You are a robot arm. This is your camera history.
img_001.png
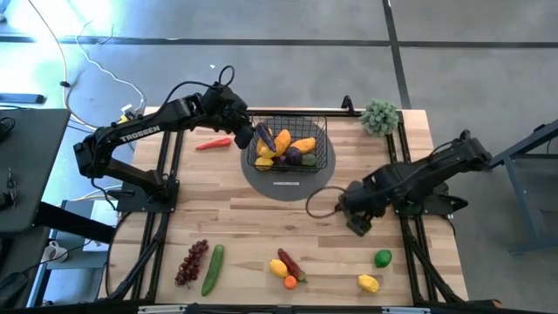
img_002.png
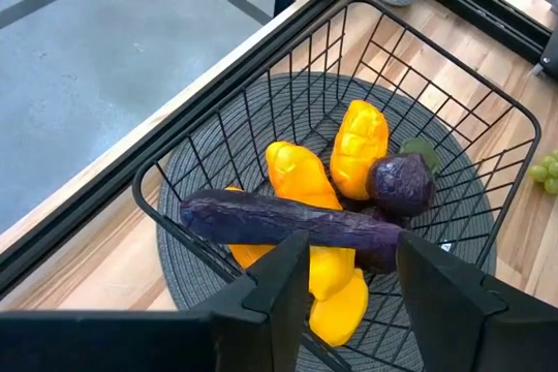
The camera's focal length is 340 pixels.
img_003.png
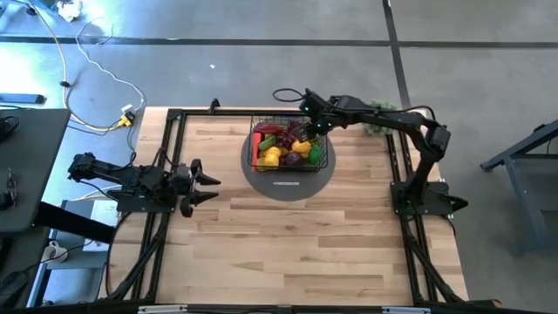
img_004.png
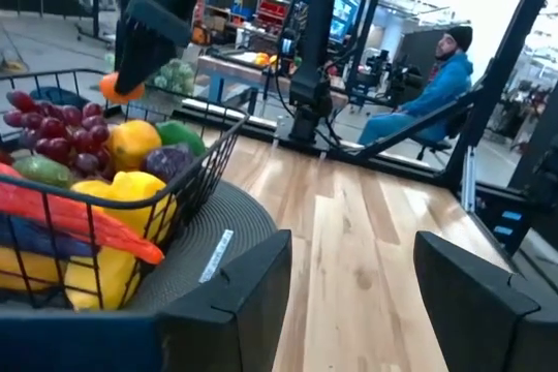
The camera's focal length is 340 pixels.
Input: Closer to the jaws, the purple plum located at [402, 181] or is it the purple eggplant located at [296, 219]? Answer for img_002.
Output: purple eggplant
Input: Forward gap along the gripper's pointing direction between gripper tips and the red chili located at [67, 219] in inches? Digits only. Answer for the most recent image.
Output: 3.5
